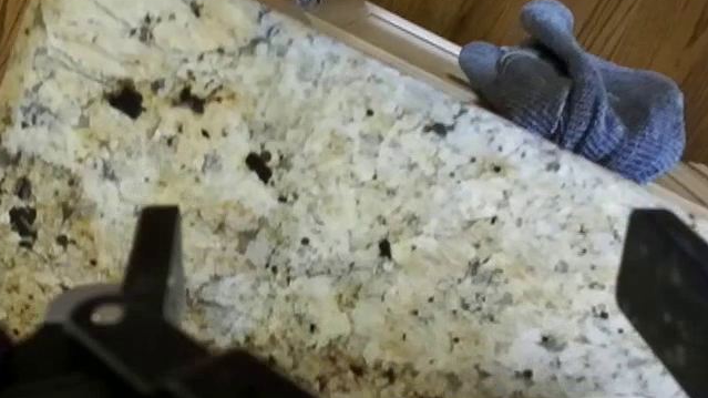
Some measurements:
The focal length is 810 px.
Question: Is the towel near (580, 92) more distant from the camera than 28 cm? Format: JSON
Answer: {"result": true}

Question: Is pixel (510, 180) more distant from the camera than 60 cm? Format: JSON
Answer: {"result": false}

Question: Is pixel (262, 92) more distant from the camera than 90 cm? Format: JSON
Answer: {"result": false}

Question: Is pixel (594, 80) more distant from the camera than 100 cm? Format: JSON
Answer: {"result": false}

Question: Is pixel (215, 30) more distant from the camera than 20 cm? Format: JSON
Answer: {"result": true}

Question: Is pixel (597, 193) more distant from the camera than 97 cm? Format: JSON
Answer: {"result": false}

